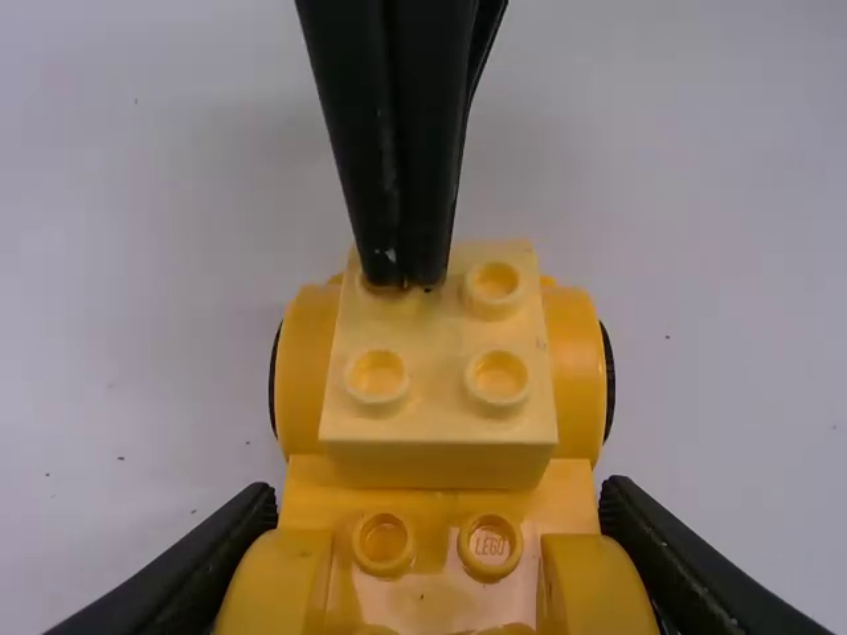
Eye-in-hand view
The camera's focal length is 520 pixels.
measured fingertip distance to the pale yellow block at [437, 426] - 4 centimeters.
